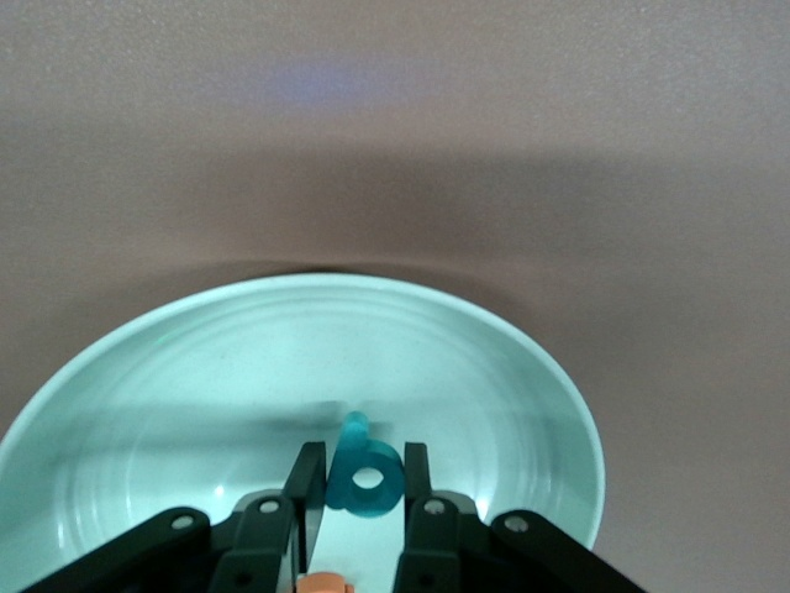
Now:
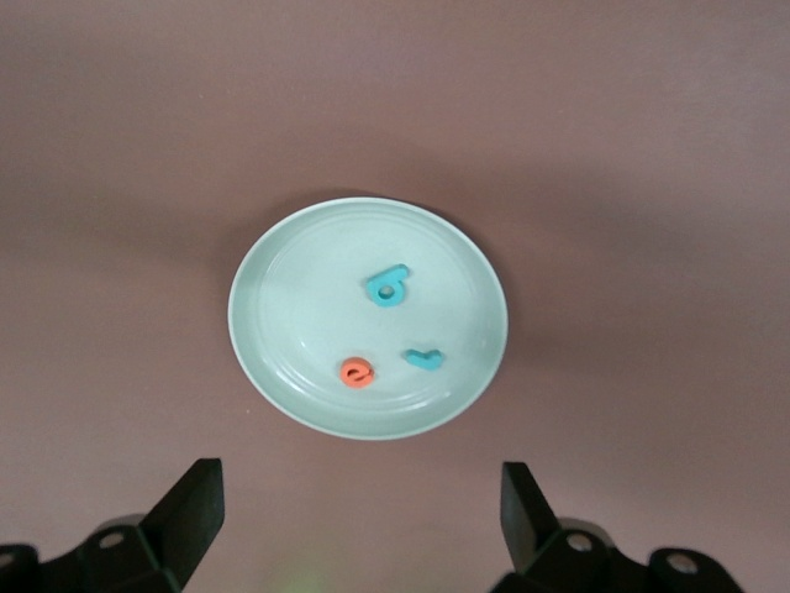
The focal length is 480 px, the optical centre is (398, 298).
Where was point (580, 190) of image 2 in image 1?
[693, 179]
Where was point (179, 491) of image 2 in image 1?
on the gripper
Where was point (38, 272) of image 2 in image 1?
out of view
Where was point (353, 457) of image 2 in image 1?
out of view
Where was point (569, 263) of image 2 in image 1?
[682, 320]
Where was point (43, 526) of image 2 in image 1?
out of view
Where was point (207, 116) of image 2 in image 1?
out of view
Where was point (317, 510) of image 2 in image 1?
out of view
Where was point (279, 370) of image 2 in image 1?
out of view
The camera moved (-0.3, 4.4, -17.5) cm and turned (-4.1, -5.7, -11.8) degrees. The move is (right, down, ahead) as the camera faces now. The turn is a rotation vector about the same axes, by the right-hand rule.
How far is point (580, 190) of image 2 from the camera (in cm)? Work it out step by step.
Same point in image 1: (693, 179)
Lens distortion: small
Corrected for the turn = (693, 179) rotated by (4.1, 5.7, 11.8) degrees = (793, 206)
Disparity in x = 793 − 580 = 213 px
Pixels from centre = 793 − 398 = 395 px
Depth = (focal length × move right − pixels from centre × move ahead) / disparity = (480 × (-0.3) − 395 × (-17.5)) / 213 = (-144 − (-6912.5)) / 213 = 6768.5 / 213 = 31.8 cm
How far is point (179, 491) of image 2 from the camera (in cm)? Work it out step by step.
Same point in image 1: it moves with the camera, so can't triangulate
Estimated depth ≈ 12.7 cm
